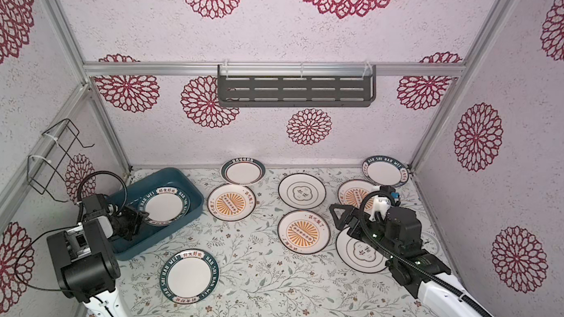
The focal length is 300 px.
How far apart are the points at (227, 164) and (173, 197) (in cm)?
25.7
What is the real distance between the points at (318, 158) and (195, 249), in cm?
63.6
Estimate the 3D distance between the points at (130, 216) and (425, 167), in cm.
113.1
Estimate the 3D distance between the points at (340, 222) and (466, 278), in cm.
59.6
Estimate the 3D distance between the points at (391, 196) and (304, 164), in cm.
62.0
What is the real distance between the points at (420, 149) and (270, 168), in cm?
59.9
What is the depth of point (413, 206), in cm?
112.2
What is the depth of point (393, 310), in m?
0.876
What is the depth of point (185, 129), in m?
1.154
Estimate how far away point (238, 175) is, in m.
1.202
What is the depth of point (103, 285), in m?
0.574
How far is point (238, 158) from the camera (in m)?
1.259
